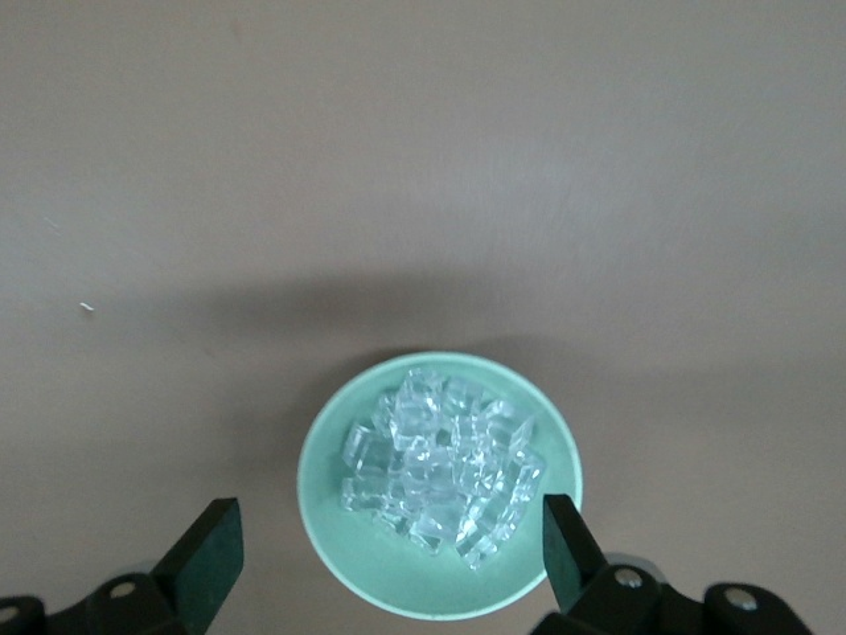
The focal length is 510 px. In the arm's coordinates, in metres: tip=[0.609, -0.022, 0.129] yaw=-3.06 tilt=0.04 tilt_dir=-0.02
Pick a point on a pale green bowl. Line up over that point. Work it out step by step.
Pale green bowl: at (413, 582)
Going straight down, the gripper lands at: (410, 415)
Offset right in the image ~ 0.000 m
Offset up in the image ~ -0.089 m
Image right, in the arm's axes = (cos(yaw), sin(yaw)) = (cos(-3.06), sin(-3.06)) = (-0.997, -0.082)
Image up, in the arm's axes = (-sin(yaw), cos(yaw)) = (0.082, -0.997)
Move = offset right * image right + offset up * image up = 0.000 * (-0.997, -0.082) + (-0.089) * (0.082, -0.997) = (-0.007, 0.089) m
New position = tip + move = (0.609, -0.022) + (-0.007, 0.089) = (0.602, 0.067) m
Distance to move = sqrt((-0.007)**2 + 0.089**2) = 0.089 m
Already lined up (within 0.02 m)? 0.089 >= 0.02, so no
